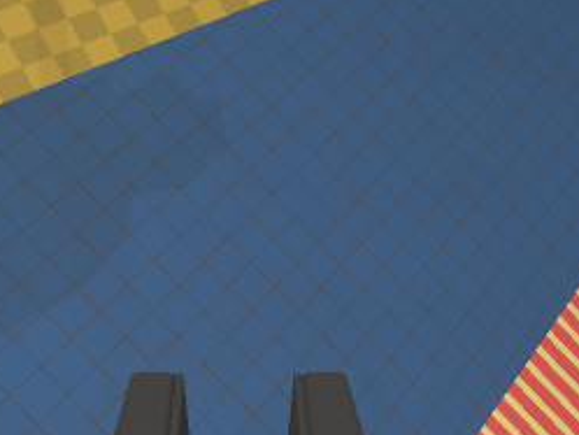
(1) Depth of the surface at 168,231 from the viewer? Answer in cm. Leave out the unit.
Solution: 28.9
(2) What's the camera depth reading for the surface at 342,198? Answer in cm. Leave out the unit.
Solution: 32.6
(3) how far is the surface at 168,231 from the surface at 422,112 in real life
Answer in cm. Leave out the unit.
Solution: 17.5
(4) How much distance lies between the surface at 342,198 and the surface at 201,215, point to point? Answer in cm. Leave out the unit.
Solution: 8.3
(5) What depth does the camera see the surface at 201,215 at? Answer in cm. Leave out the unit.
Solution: 29.7
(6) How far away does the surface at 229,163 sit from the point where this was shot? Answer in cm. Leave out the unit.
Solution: 30.9
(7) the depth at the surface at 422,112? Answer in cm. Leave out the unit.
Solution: 35.7
